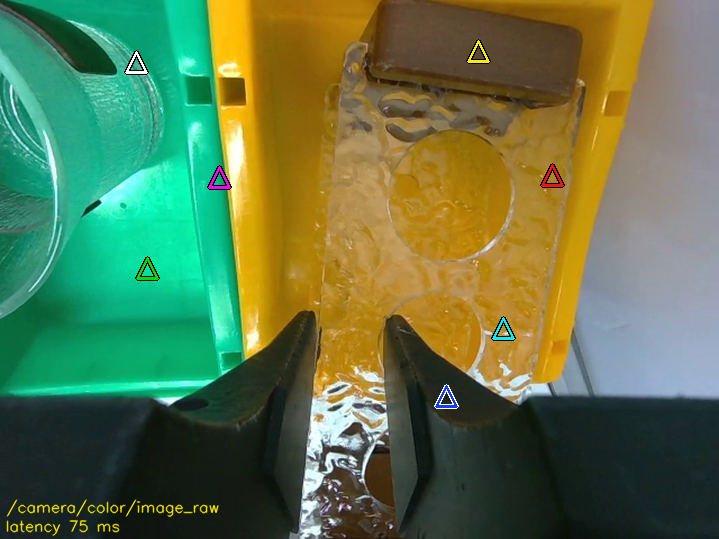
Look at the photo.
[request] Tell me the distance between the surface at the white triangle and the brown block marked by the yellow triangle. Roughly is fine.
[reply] Measured point to point, the surface at the white triangle and the brown block marked by the yellow triangle are 13 centimeters apart.
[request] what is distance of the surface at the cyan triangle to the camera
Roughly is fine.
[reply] Judging by eye, the surface at the cyan triangle is 15 centimeters from the camera.
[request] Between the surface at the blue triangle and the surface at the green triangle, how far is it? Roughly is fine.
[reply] The estimated distance from the surface at the blue triangle to the surface at the green triangle is 18 centimeters.
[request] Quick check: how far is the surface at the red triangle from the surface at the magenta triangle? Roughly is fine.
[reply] Measured in 3D, the distance from the surface at the red triangle to the surface at the magenta triangle is 10 centimeters.
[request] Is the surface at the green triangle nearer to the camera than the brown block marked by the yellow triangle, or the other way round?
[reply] Of the brown block marked by the yellow triangle and the surface at the green triangle, the lower depth value goes to the brown block marked by the yellow triangle.
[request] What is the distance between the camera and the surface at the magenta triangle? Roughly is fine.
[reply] The surface at the magenta triangle has a depth from the camera of 12 centimeters.
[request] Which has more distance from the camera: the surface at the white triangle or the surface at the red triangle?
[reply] Given the surface at the red triangle and the surface at the white triangle, the farther one from the lens is the surface at the white triangle.
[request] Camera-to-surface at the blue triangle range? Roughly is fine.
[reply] Looking through the camera, the surface at the blue triangle is about 8 centimeters away.
